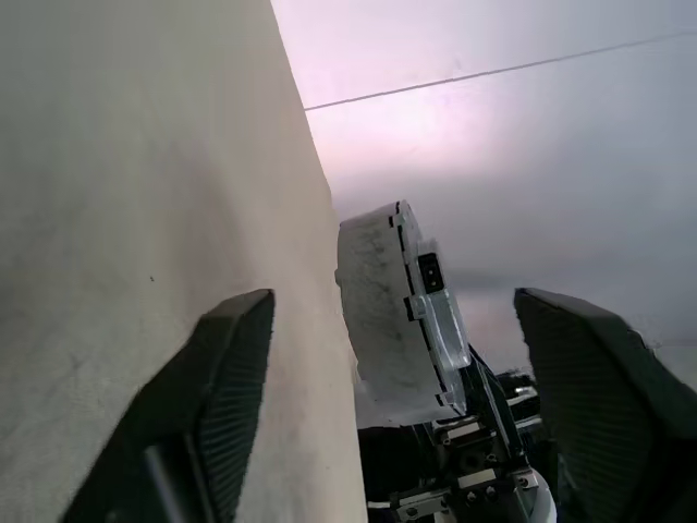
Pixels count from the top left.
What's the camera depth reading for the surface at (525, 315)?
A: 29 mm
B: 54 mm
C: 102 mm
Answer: C
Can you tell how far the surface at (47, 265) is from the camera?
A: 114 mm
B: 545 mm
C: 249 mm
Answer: A
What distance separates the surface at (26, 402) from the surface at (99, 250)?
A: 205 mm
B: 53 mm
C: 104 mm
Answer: B
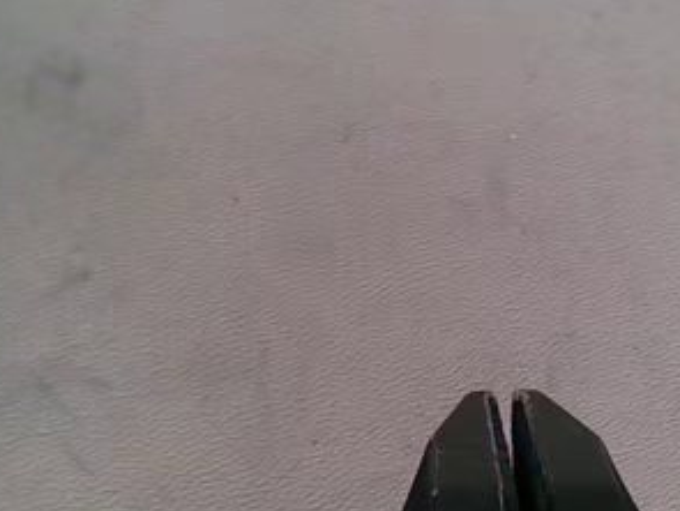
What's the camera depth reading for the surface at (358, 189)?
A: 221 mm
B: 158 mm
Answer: B
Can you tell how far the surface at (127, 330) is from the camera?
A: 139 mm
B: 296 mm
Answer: A
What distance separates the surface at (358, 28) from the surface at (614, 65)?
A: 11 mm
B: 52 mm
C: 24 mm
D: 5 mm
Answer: B
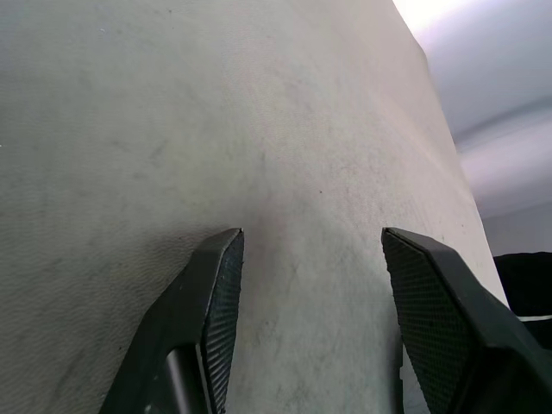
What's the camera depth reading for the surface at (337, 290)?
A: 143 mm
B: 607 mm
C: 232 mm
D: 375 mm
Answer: A
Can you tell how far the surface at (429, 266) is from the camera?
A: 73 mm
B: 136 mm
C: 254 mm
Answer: A
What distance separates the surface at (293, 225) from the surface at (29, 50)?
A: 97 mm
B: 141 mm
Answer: A
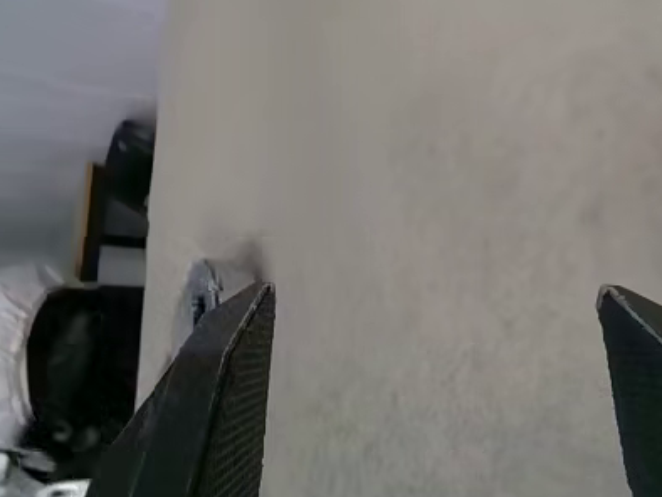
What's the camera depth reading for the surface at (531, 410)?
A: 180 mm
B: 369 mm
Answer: A
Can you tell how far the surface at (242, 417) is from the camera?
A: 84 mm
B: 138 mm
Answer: A
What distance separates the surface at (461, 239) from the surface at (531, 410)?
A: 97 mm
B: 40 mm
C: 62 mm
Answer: C
